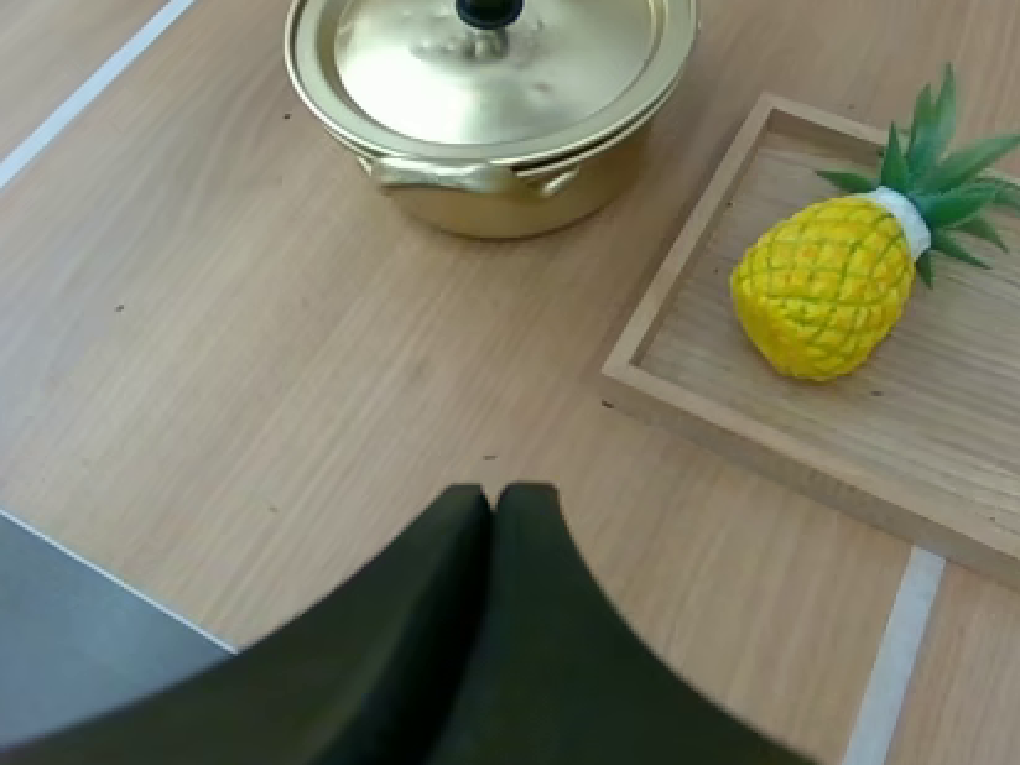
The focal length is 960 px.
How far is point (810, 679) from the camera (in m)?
0.320
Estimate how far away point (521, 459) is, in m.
0.368
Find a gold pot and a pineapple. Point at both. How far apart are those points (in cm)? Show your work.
Gold pot: at (491, 45), depth: about 38.5 cm
Pineapple: at (823, 288), depth: about 32.8 cm
Gap across the image: about 15.4 cm
Depth gap = 38.5 - 32.8 = 5.7 cm
Distance = sqrt(gap across the image^2 + depth gap^2) = sqrt(15.4^2 + 5.7^2) = 16.4 cm
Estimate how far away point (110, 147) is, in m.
0.465
